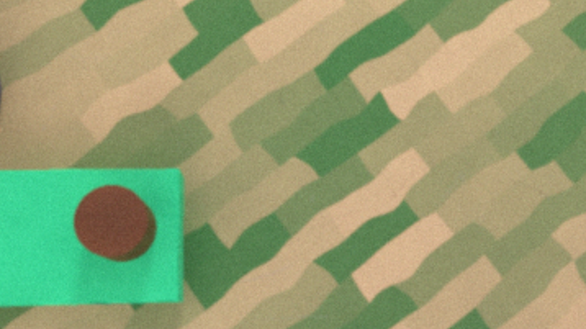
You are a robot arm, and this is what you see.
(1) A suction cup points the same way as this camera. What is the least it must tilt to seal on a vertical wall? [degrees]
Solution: 78°.
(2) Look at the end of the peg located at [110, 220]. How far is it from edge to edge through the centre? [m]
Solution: 0.025 m.
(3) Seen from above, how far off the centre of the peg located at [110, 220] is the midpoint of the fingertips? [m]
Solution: 0.072 m.
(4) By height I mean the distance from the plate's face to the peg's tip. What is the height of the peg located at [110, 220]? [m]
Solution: 0.023 m.
